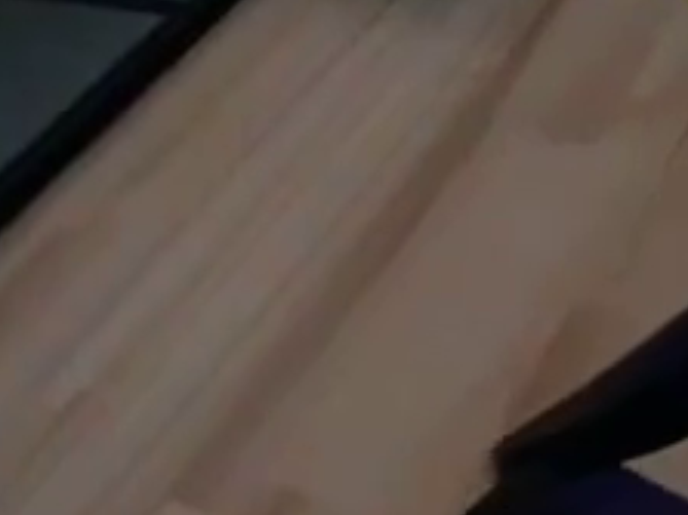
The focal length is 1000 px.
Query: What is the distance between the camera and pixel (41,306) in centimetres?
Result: 61.3 cm
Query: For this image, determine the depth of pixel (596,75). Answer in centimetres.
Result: 58.2 cm
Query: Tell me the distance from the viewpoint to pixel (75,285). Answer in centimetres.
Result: 61.6 cm
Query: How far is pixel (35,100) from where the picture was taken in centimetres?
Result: 258.2 cm
